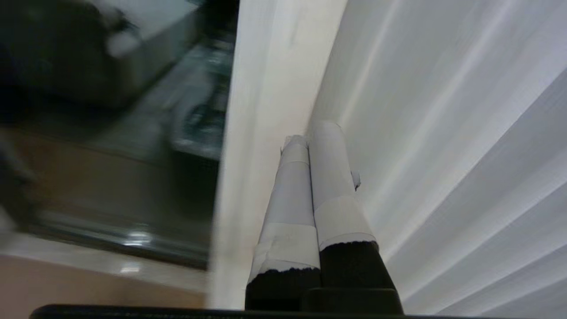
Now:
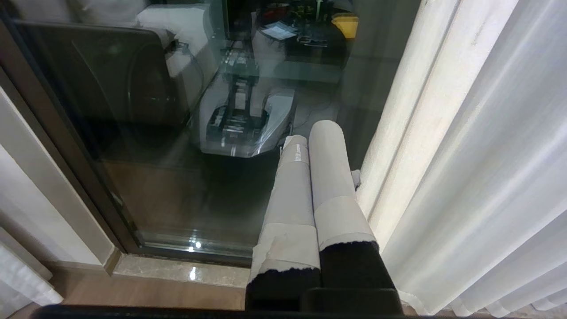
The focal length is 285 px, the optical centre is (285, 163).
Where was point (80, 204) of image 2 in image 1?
out of view
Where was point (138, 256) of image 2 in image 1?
[40, 237]
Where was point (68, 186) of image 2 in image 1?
out of view
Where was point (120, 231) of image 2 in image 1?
[16, 208]
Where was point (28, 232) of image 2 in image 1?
out of view
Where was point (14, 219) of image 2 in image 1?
out of view
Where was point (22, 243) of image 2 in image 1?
out of view
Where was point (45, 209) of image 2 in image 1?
out of view
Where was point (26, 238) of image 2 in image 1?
out of view
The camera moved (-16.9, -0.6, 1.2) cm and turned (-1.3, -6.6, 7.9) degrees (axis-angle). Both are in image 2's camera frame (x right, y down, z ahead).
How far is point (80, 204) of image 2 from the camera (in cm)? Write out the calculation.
In image 1: out of view, so can't triangulate
Estimated depth ≈ 99.1 cm
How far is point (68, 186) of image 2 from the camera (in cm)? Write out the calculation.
In image 1: out of view, so can't triangulate
Estimated depth ≈ 92.7 cm
